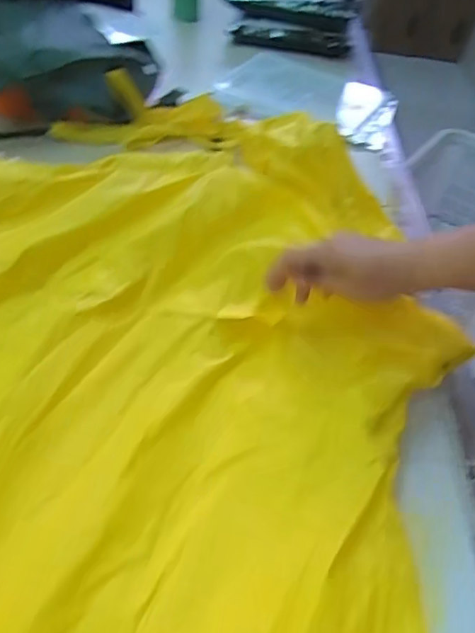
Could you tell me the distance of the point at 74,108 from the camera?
0.798 meters

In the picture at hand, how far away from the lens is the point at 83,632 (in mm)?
358

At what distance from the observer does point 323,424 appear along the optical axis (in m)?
0.461

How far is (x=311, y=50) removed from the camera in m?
1.161

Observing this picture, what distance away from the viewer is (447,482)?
47.5 centimetres

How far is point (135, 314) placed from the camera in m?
0.537

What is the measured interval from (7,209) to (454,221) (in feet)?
6.849

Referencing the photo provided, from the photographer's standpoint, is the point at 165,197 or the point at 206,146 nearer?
the point at 165,197

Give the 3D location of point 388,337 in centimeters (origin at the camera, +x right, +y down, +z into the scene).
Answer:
(14.3, 2.0, 49.2)

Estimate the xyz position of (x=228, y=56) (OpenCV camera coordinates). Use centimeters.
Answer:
(-2.1, -60.7, 117.6)

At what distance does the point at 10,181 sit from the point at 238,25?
0.768 m

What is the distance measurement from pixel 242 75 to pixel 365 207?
53.8cm

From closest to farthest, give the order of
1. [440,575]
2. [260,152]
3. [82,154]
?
[440,575] < [260,152] < [82,154]

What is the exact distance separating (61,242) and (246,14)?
0.838 m

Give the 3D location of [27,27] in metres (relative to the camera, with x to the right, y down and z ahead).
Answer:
(-0.317, -0.436, 0.761)

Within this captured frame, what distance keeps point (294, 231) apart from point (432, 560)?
35.4 cm

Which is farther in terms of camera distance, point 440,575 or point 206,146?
point 206,146

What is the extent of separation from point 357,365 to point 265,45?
939 mm

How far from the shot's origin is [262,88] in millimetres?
1043

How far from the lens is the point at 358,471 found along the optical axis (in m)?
0.424

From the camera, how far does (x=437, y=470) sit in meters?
0.481

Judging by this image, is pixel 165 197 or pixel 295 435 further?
pixel 165 197

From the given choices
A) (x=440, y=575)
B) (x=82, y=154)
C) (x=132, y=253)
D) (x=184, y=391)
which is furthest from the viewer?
(x=82, y=154)
